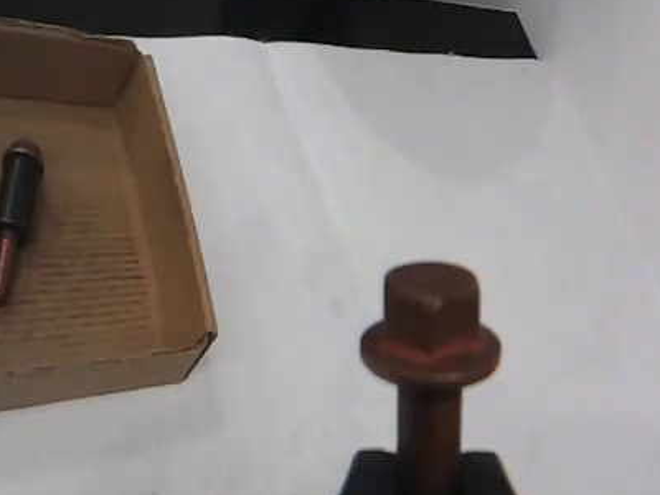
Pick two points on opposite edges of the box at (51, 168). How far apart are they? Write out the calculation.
Physical span ≈ 16.3 cm
Edge pixels: (51, 32), (51, 401)
Span in pixels = 401 - 32 = 369 px
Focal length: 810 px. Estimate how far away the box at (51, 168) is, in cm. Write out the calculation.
Depth = focal length × physical span / span in pixels = 810 × 16.3 / 369 = 35.8 cm
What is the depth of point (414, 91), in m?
0.535
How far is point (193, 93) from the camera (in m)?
0.441
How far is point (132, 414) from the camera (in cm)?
35.0
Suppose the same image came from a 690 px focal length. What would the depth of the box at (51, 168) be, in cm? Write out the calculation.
Depth = focal length × physical span / span in pixels = 690 × 16.3 / 369 = 30.5 cm
